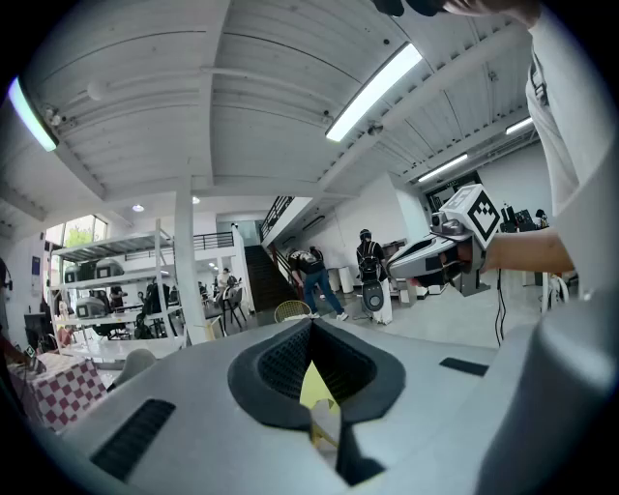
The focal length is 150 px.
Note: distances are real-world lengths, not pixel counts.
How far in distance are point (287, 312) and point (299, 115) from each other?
107.72 inches

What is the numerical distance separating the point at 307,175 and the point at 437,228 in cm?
278.3

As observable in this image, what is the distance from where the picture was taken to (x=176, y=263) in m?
1.470

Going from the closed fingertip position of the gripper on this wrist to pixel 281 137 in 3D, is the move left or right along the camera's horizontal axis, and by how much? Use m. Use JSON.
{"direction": "left", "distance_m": 0.383}

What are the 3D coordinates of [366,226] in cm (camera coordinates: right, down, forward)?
(138.2, -50.5, 348.3)

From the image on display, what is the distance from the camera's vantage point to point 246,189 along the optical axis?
2.190 m

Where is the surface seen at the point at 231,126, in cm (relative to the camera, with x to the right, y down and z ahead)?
(-89.4, -137.3, 125.1)

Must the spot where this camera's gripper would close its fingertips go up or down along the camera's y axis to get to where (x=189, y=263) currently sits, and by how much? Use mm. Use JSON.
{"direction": "down", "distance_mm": 161}

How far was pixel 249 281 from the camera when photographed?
12.021ft

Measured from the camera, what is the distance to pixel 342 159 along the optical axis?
2.222 meters

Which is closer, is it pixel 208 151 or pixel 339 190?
pixel 208 151

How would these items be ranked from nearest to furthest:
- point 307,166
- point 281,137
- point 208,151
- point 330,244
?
point 208,151 → point 281,137 → point 307,166 → point 330,244

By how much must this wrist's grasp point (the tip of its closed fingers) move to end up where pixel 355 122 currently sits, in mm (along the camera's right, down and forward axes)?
(436, -1291, 1040)

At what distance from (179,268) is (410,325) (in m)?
3.357

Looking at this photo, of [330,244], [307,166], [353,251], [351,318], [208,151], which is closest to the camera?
[208,151]

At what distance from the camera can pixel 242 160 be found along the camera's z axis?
1.847 m

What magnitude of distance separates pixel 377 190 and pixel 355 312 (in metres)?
2.741

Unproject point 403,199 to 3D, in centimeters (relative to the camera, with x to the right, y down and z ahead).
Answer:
(212.7, -108.2, 291.7)

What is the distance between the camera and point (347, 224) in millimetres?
3963

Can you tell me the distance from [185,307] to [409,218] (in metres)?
4.262

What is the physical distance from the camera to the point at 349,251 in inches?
158.17

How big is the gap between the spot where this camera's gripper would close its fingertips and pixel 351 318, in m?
3.030

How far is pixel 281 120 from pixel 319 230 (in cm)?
378.0

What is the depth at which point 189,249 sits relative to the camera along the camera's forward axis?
5.221 feet

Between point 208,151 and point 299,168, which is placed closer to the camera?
point 208,151

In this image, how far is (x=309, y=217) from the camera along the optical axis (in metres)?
4.761

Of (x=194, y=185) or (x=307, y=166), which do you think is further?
(x=307, y=166)
